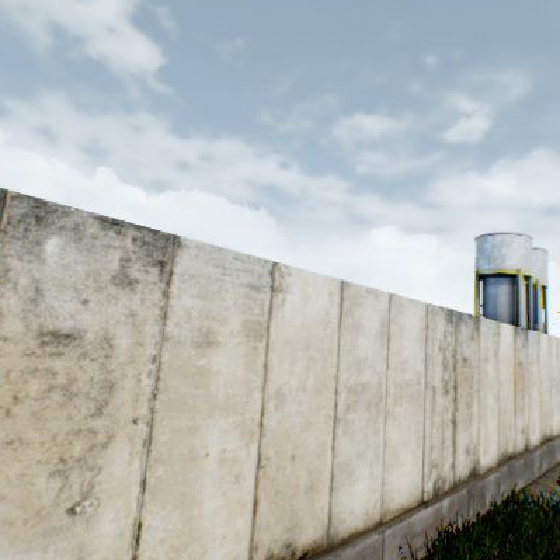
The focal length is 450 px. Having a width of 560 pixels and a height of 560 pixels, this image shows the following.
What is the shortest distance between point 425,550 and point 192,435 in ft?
16.2

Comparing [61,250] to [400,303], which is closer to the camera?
[61,250]

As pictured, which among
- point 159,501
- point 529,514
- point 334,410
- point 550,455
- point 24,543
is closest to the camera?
point 24,543

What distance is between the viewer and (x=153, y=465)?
3.41 m

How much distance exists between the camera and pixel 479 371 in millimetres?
8893

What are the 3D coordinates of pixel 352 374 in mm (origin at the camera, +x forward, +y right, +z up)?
(5497, 873, -1129)

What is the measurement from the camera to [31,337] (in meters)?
2.76

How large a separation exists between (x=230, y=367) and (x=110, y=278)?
1.38 meters

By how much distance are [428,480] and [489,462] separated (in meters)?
2.87

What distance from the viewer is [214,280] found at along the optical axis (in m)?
3.87

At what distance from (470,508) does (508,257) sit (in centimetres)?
3132

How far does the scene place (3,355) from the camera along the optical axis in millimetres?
2648

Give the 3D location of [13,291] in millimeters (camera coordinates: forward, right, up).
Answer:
(2684, -1609, -67)

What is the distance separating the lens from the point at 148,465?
337cm

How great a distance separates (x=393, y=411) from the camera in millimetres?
6238

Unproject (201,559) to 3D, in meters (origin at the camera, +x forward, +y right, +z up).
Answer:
(3.74, -0.64, -2.24)

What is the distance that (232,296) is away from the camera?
403cm

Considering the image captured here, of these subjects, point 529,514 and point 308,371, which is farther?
point 529,514

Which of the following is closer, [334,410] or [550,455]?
[334,410]

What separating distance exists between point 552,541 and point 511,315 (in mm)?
31422

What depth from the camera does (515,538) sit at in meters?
7.73

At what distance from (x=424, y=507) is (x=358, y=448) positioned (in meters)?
2.14

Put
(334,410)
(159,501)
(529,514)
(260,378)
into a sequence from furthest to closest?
(529,514) > (334,410) > (260,378) > (159,501)
